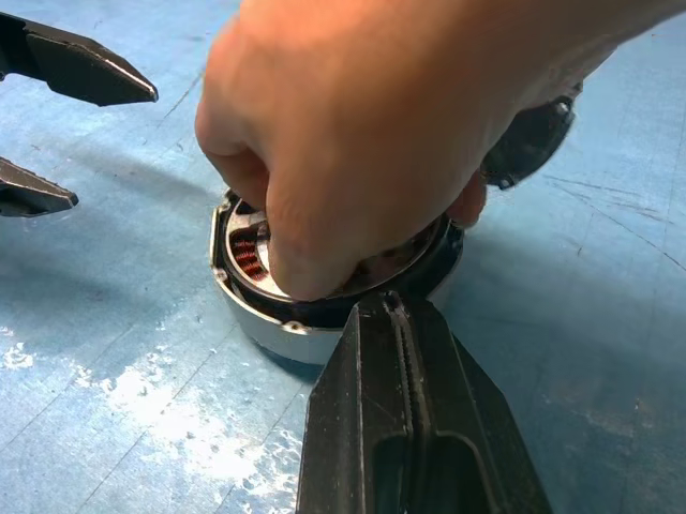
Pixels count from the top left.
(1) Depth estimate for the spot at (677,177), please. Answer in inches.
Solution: ~8.8 in
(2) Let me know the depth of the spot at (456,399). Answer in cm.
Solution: ~6.2 cm
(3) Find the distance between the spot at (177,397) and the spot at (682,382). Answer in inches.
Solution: ~7.4 in
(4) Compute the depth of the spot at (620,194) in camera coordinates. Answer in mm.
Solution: ~218 mm
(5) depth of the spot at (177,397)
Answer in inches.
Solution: ~6.1 in
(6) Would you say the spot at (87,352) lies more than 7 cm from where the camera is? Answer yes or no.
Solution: yes
